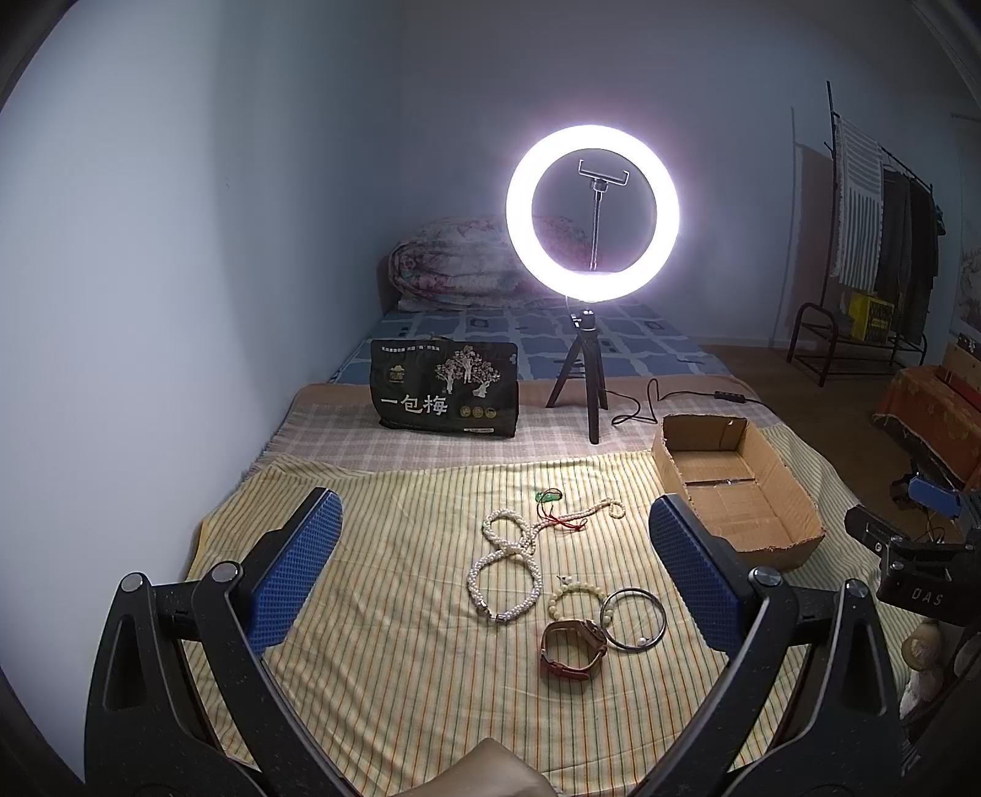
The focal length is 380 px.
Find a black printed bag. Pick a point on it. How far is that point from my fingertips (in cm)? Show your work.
Where the fingertips would meet: pixel (490, 485), depth ≈ 13.1 cm
Black printed bag: pixel (427, 385), depth ≈ 57.6 cm
Forward = object depth - fingertip depth = 57.6 - 13.1 = 44.5 cm
Right of the fingertips ≈ -9.8 cm
Down from the fingertips ≈ -3.6 cm
Total distance = √(forward² + right² + down²) = √(44.5² + (-9.8)² + (-3.6)²) = 45.7 cm
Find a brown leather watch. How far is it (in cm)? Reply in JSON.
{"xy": [584, 629], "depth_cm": 27.8}
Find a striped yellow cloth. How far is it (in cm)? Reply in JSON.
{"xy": [390, 665], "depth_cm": 26.0}
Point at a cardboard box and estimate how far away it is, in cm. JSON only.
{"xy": [717, 460], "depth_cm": 49.2}
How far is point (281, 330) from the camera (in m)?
0.615
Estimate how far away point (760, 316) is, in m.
1.830
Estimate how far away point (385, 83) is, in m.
1.081
